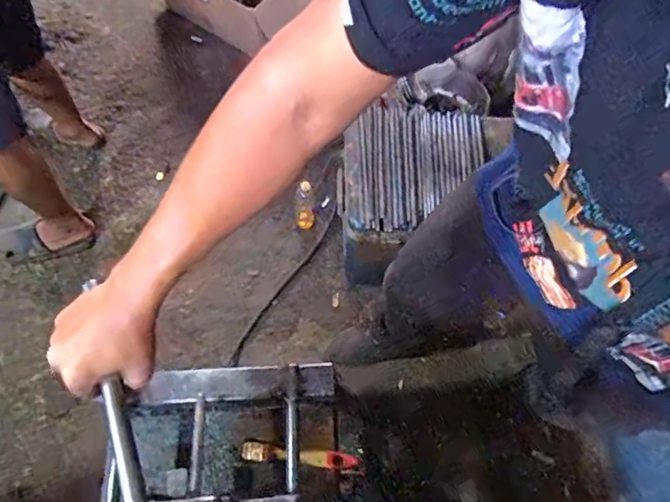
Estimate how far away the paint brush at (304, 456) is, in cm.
66.0
